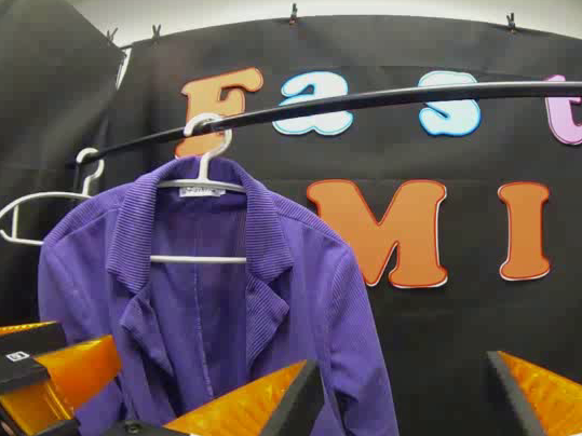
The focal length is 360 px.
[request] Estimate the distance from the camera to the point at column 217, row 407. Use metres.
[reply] approximately 0.108 meters
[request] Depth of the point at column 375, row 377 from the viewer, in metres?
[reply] approximately 0.435 meters
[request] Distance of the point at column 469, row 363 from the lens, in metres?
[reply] approximately 0.781 meters
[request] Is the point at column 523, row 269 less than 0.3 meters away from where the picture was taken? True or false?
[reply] false
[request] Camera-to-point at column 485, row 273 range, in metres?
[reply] approximately 0.805 meters
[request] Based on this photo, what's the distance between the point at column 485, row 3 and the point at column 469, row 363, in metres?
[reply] approximately 1.840 meters
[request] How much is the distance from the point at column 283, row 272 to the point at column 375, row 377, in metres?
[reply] approximately 0.214 meters
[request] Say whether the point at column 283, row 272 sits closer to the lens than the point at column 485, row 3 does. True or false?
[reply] true
